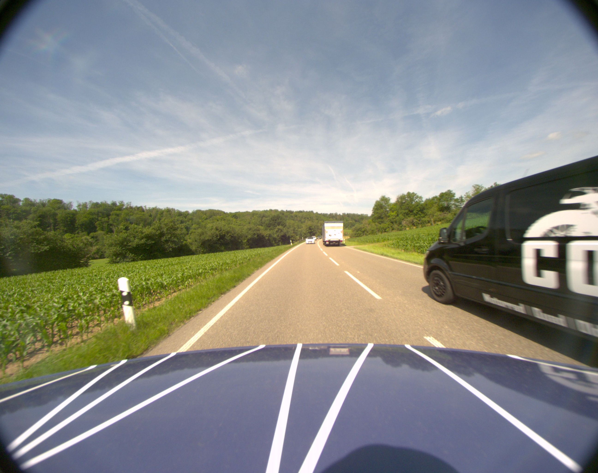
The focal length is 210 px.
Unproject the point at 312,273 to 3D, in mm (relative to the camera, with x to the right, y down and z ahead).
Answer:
(553, 1561, 9384)

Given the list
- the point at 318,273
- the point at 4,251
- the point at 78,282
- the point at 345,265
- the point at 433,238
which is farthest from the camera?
the point at 4,251

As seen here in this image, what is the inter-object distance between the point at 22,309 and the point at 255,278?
8010mm

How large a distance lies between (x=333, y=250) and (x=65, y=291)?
20890 mm

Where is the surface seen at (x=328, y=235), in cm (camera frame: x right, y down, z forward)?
(386, -39, 2849)

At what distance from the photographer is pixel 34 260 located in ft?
108

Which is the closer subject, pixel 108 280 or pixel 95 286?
pixel 95 286

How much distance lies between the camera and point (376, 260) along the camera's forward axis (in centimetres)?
1334

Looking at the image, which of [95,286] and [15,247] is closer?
[95,286]

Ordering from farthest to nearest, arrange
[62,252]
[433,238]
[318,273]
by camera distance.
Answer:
[62,252] > [433,238] > [318,273]

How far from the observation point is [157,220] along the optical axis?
51.5m

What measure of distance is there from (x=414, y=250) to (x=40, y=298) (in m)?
25.0

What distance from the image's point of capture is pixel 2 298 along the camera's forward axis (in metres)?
11.0

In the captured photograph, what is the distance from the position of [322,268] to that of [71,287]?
51.4ft

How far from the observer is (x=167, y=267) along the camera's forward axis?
19.3 metres

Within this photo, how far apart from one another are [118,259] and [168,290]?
46538 mm

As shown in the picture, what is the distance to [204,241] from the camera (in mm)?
62169

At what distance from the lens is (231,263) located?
17.0 meters

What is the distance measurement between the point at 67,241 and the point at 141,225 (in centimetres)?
1366

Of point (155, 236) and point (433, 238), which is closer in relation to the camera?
point (433, 238)

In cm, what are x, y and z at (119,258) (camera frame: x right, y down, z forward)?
(-3789, 404, 4397)

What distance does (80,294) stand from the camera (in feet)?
33.8

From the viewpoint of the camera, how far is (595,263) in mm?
2045
